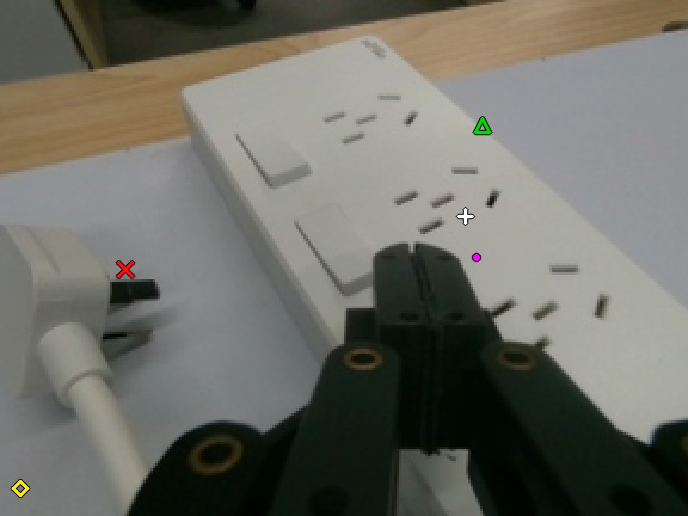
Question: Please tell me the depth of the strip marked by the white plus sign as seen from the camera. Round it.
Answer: 14 centimetres

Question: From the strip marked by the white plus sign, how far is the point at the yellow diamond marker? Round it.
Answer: 14 centimetres

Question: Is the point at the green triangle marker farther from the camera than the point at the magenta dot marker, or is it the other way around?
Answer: the point at the green triangle marker

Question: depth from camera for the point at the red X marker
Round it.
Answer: 15 centimetres

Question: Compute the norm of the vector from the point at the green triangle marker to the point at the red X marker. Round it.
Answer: 15 centimetres

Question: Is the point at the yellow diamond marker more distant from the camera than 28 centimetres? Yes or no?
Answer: no

